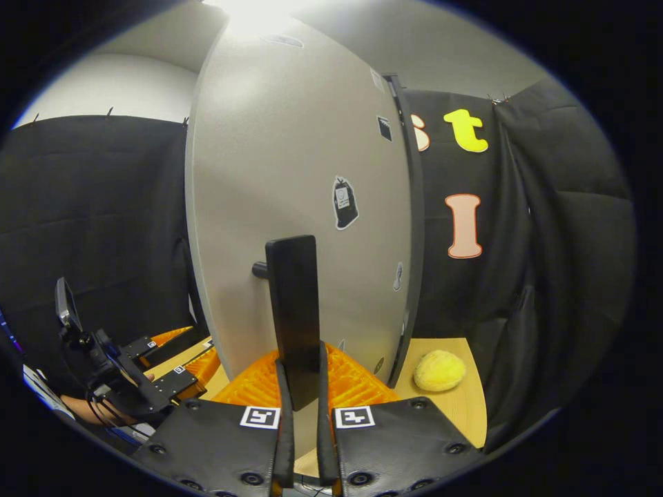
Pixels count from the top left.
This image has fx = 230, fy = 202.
I'm trying to tell which is farther from the camera, the door handle or point x=131, y=242. point x=131, y=242
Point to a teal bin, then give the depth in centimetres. I can't spot any teal bin.
Quick one: depth of point x=129, y=219? 59.8 centimeters
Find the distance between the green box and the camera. There isn't a green box in this view.
